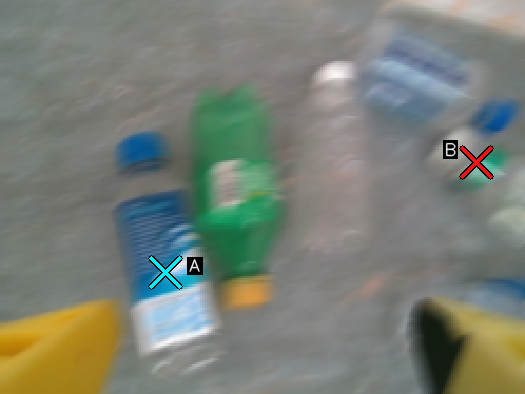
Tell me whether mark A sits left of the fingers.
yes
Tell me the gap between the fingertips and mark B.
Estimated at 28 cm.
